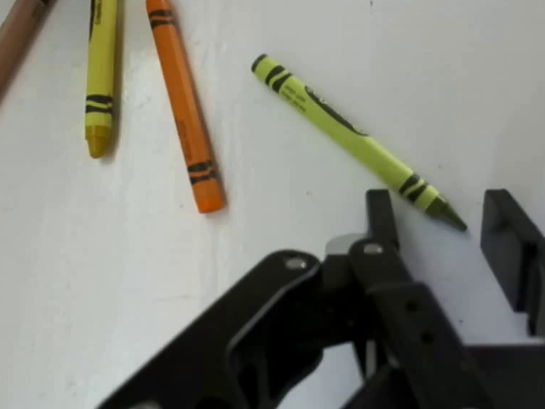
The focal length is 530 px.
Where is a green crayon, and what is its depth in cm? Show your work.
Location: (279, 79)
Edges: (254, 61), (465, 229)
Apparent size = √((465 − 254)² + (229 − 61)²) = 270 px
True size ≈ 9.4 cm
Depth = focal length × true size / apparent size = 530 × 9.4 / 270 = 18.5 cm
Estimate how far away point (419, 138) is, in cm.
18.5
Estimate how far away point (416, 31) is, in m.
0.197
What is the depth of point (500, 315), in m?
0.169
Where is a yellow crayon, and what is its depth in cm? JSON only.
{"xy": [103, 5], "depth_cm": 19.0}
